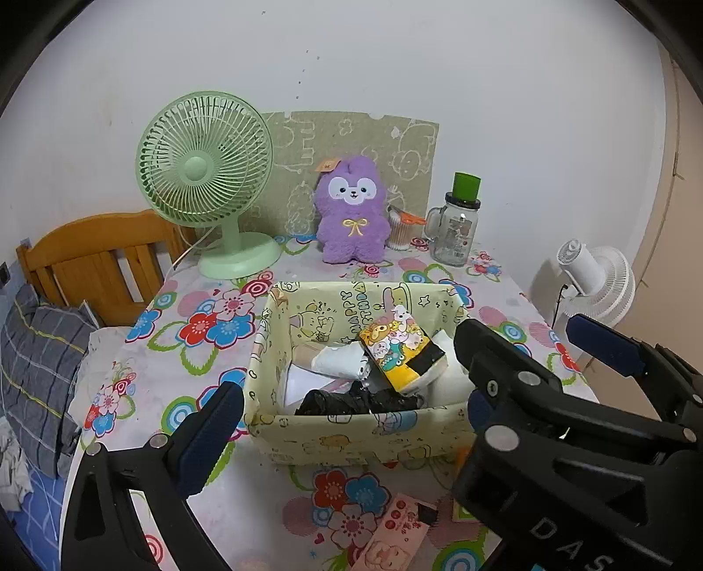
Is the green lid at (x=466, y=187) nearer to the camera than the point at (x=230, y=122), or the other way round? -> the point at (x=230, y=122)
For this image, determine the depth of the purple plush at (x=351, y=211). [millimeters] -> The depth is 468 mm.
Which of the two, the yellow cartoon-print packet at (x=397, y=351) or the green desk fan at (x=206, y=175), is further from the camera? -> My answer is the green desk fan.
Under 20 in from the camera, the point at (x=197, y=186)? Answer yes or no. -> yes
